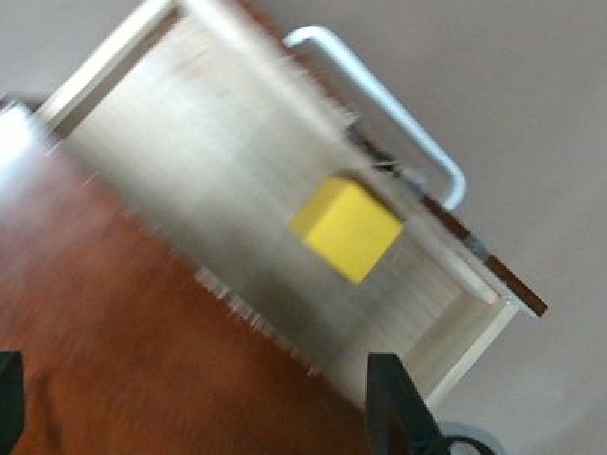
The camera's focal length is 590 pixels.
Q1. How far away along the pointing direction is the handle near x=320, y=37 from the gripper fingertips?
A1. 0.246 m

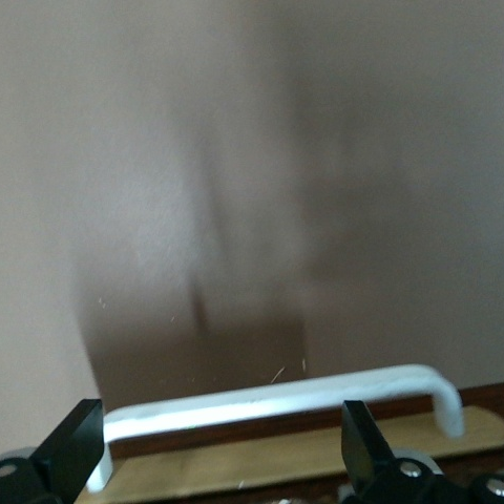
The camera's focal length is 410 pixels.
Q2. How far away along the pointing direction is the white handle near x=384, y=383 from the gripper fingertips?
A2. 0.021 m

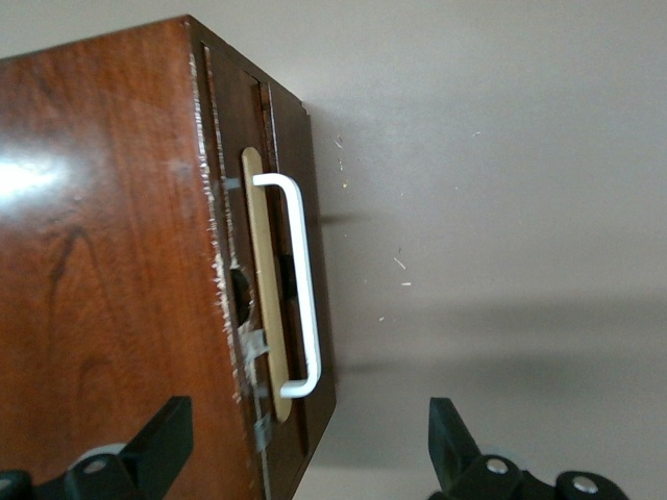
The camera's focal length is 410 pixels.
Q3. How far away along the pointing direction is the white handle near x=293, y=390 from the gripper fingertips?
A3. 0.128 m

